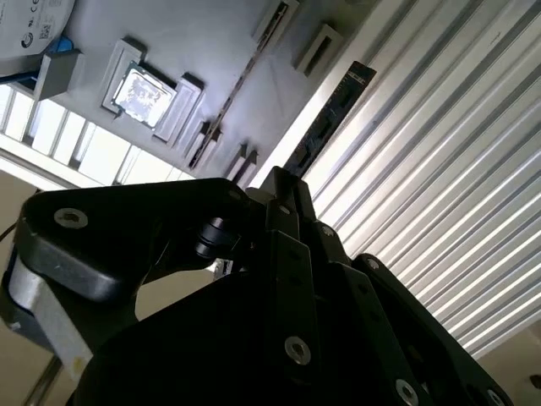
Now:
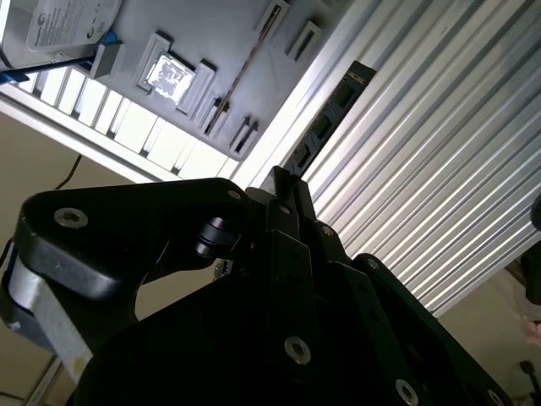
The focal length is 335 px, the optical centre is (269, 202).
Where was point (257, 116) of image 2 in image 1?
[256, 143]
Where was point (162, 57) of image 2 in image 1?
[132, 71]
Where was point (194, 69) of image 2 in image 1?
[175, 86]
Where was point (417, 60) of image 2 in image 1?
[460, 74]
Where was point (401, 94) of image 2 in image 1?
[437, 116]
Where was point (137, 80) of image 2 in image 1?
[101, 100]
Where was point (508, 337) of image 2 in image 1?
[518, 351]
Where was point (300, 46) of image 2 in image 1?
[313, 56]
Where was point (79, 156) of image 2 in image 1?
[37, 190]
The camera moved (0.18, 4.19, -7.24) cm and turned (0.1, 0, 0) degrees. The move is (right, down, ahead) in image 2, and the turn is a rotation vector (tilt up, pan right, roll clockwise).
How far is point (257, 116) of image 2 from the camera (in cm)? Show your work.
Match in image 1: (256, 143)
Lens distortion: small
Corrected for the turn = (256, 143) rotated by (-0.1, 0, 0) degrees = (256, 144)
Disparity in y = 144 - 116 = 28 px
Pixels from centre = 144 - 202 = -58 px
Depth = (focal length * move down - pixels from centre * move ahead) / disparity = (335 * 4.19 - (-58) * (-7.24)) / 28 = (1403.65 - 419.92) / 28 = 983.73 / 28 = 35.1 cm
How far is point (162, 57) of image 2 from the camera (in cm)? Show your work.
Match in image 1: (132, 71)
Lens distortion: small
Corrected for the turn = (132, 71) rotated by (-0.1, 0, 0) degrees = (132, 72)
Disparity in x = 132 - 162 = -30 px
Pixels from centre = 132 - 269 = -137 px
Depth = (focal length * move right - pixels from centre * move ahead) / disparity = (335 * 0.18 - (-137) * (-7.24)) / (-30) = (60.3 - 991.88) / (-30) = -931.58 / (-30) = 31.1 cm
